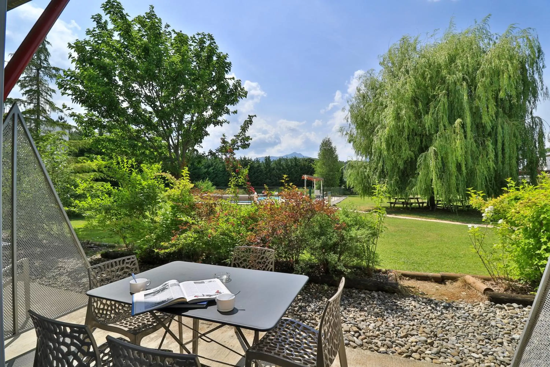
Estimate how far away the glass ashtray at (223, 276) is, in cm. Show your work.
Edges: (214, 277), (230, 277)
Physical size: about 11.3 cm
Size in pixels = 230 - 214 = 16 px
Focal length: about 290 px
Distance = focal length * physical size / size in pixels = 290 * 11.3 / 16 = 204.8 cm
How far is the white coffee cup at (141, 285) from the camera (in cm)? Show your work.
Edges: (129, 287), (150, 281)
Physical size: about 13.5 cm
Size in pixels = sqrt((150 - 129)^2 + (287 - 281)^2) = 22 px
Distance = focal length * physical size / size in pixels = 290 * 13.5 / 22 = 178.0 cm
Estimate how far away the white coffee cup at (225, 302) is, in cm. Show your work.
Edges: (215, 300), (235, 300)
Physical size: about 10.4 cm
Size in pixels = 235 - 215 = 20 px
Distance = focal length * physical size / size in pixels = 290 * 10.4 / 20 = 150.8 cm
